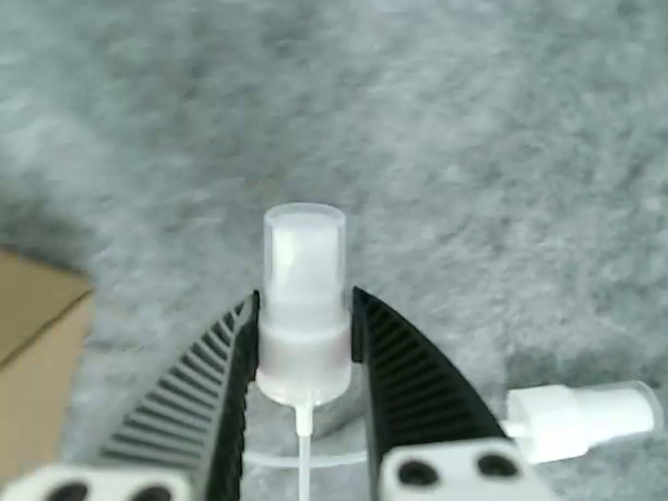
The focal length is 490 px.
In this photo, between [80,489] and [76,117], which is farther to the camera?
[76,117]

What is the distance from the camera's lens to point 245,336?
0.377ft

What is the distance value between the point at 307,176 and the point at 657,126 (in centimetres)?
9.3

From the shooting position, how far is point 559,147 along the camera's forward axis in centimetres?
13.3

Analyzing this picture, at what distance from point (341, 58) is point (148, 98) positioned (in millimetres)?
51

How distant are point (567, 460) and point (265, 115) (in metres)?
0.155

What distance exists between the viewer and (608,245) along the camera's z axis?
14.3 cm

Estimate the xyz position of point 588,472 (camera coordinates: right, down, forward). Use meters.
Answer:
(0.090, 0.079, 0.175)

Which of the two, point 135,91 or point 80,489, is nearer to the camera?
point 80,489

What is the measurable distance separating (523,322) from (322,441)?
79mm

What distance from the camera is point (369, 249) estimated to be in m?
0.145

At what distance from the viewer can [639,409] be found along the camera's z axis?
15.2cm

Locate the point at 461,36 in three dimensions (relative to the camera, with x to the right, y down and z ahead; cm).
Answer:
(3.1, -5.3, 12.3)

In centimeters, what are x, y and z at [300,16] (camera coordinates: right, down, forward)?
(-0.8, -5.7, 12.1)

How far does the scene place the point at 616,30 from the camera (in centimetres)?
12.2

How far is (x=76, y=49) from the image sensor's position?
4.90 inches

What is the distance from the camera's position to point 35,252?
5.80 inches

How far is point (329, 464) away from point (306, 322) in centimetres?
8.2

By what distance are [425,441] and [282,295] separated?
49 millimetres

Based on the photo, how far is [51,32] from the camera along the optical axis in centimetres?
12.3

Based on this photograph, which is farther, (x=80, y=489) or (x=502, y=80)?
(x=502, y=80)
